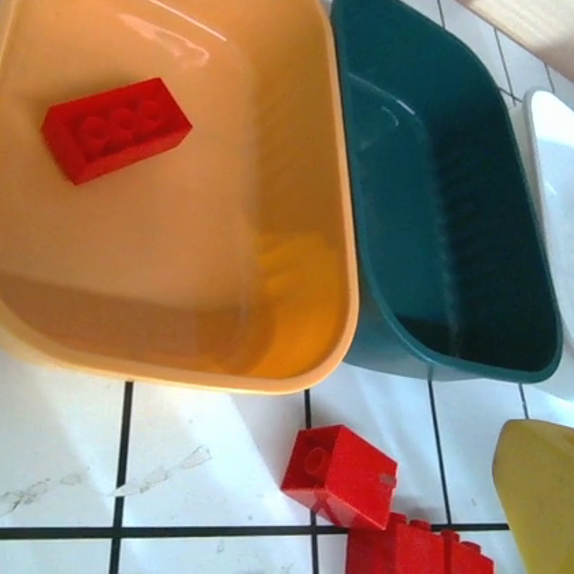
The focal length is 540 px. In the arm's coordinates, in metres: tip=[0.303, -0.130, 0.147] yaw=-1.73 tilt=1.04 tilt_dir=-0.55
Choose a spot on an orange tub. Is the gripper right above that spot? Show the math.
Orange tub: pixel (195, 266)
Spot straight below the gripper: (18, 480)
Error right in the image ≈ 0.068 m
Error up in the image ≈ 0.100 m
Image right, in the arm's axes = (cos(yaw), sin(yaw)) = (cos(-1.73), sin(-1.73)) = (-0.159, -0.987)
Image up, in the arm's axes = (-sin(yaw), cos(yaw)) = (0.987, -0.159)
Move = error right × image right + error up × image up = 0.068 × (-0.159, -0.987) + 0.100 × (0.987, -0.159) = (0.088, -0.083) m
Goal = tip + move = (0.303, -0.130) + (0.088, -0.083) = (0.391, -0.213) m
Length of the move = √(0.088² + (-0.083)²) = 0.121 m
Lined up (within 0.02 m)? 0.121 ≥ 0.02, so no
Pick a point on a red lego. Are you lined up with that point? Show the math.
Red lego: pixel (97, 134)
Spot straight below the gripper: (18, 480)
Error right in the image ≈ 0.005 m
Error up in the image ≈ 0.142 m
Image right, in the arm's axes = (cos(yaw), sin(yaw)) = (cos(-1.73), sin(-1.73)) = (-0.159, -0.987)
Image up, in the arm's axes = (-sin(yaw), cos(yaw)) = (0.987, -0.159)
Move = error right × image right + error up × image up = 0.005 × (-0.159, -0.987) + 0.142 × (0.987, -0.159) = (0.139, -0.028) m
Goal = tip + move = (0.303, -0.130) + (0.139, -0.028) = (0.442, -0.158) m
Length of the move = √(0.139² + (-0.028)²) = 0.142 m
Lined up (within 0.02 m)? 0.142 ≥ 0.02, so no
